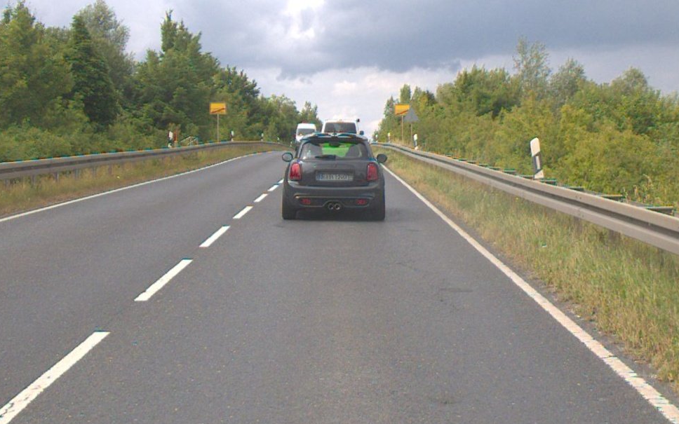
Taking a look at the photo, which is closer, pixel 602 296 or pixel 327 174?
pixel 602 296

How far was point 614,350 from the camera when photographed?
7.91m

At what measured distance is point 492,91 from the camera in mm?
71330

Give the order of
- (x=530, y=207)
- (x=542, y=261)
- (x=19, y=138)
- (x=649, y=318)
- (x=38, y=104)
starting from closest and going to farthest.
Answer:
(x=649, y=318) < (x=542, y=261) < (x=530, y=207) < (x=19, y=138) < (x=38, y=104)

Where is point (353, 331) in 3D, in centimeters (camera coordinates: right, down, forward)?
(11, 86, 868)

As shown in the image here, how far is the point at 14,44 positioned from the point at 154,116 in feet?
122

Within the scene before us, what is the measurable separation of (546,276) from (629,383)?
479cm

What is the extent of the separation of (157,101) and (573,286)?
64011 mm

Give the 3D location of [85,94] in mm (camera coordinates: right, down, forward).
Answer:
(-10311, -4545, 46007)

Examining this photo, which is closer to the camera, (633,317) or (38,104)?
(633,317)

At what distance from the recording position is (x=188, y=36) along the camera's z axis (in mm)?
74202

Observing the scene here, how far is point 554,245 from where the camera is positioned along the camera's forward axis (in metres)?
12.7

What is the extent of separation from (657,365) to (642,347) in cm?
40

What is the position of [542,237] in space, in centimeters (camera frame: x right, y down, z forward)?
(244, 29, 1363)

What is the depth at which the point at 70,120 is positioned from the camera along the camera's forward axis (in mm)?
41549

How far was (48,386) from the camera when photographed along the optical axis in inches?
268

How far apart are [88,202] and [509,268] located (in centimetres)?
1236

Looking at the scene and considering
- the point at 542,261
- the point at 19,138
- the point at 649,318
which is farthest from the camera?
the point at 19,138

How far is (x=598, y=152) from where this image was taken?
2287cm

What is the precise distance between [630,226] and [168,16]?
70788 millimetres

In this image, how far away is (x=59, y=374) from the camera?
7.13 m

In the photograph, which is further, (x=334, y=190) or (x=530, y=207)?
(x=334, y=190)

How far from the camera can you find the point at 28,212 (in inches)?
770
